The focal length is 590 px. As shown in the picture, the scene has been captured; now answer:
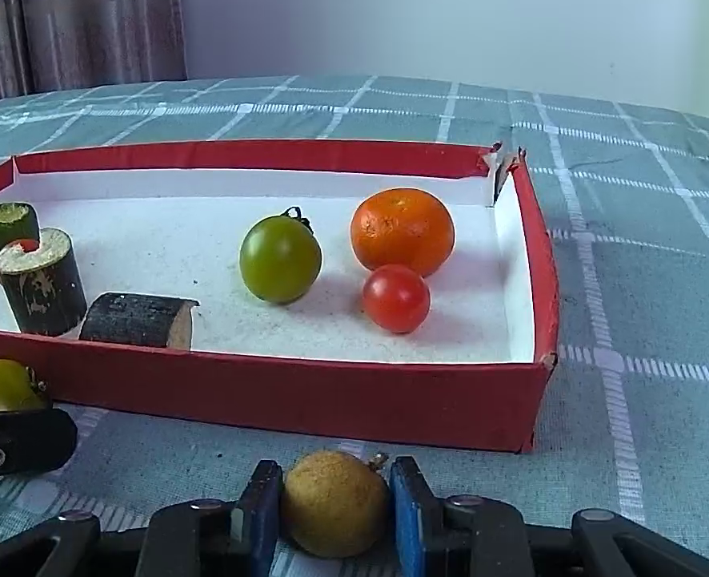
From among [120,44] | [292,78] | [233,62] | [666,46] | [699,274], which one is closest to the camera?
[699,274]

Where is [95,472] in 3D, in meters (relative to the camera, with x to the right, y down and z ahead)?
(-0.081, 0.057, 0.170)

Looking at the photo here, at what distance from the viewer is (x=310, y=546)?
12.7 cm

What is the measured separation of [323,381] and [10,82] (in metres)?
1.093

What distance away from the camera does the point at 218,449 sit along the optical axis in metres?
0.180

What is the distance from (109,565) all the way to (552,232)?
28.3 cm

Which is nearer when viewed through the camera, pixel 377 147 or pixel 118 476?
pixel 118 476

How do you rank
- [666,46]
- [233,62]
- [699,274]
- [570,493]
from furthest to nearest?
[233,62]
[666,46]
[699,274]
[570,493]

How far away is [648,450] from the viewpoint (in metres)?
0.176

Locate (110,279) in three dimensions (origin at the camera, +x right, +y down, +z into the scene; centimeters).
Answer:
(-11.6, -0.6, 26.9)

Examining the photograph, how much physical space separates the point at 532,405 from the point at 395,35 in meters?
1.104

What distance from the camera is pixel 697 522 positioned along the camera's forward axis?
0.490 feet

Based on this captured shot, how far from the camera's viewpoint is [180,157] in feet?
1.127

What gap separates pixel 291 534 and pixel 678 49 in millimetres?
1068

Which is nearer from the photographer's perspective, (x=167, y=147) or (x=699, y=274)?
(x=699, y=274)

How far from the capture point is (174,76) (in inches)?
54.24

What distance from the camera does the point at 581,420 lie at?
0.190m

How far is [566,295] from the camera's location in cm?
25.6

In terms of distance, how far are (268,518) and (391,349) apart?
0.407ft

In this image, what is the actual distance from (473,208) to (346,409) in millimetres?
185

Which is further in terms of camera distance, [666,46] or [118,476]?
[666,46]

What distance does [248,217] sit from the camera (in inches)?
12.68

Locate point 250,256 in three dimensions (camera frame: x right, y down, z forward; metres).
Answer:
(-0.042, -0.013, 0.241)
